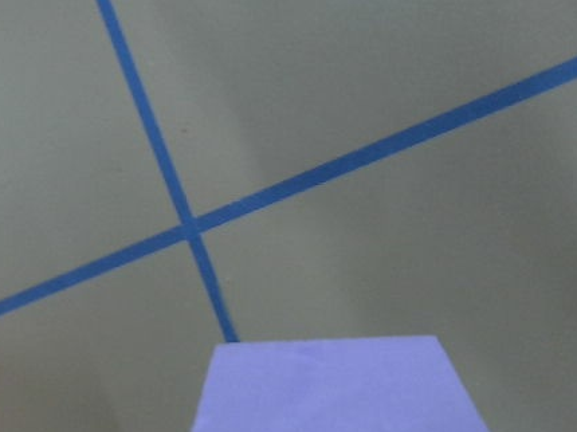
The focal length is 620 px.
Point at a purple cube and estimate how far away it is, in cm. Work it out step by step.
Location: (338, 404)
Edges: (200, 403), (471, 403)
Apparent size = 471 - 200 = 271 px
True size ~ 5.0 cm
Distance = focal length * true size / apparent size = 620 * 5.0 / 271 = 11.4 cm
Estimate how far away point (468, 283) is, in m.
0.330
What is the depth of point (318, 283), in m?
0.358
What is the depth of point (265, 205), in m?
0.367
